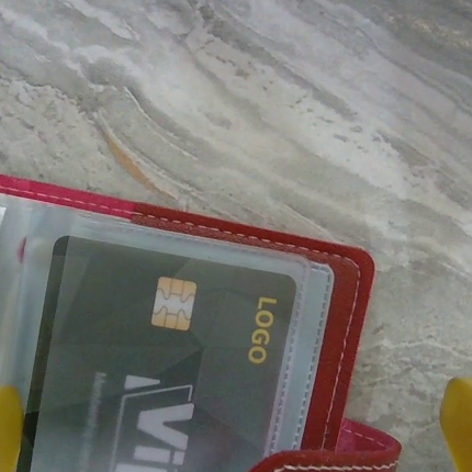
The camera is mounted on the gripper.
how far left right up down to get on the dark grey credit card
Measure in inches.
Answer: 0.6 inches to the left / 0.5 inches up
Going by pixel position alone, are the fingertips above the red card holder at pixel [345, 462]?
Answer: yes
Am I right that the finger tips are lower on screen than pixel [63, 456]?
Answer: no
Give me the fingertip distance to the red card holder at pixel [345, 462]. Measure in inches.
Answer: 1.0 inches
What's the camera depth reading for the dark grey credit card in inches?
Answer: 3.7 inches
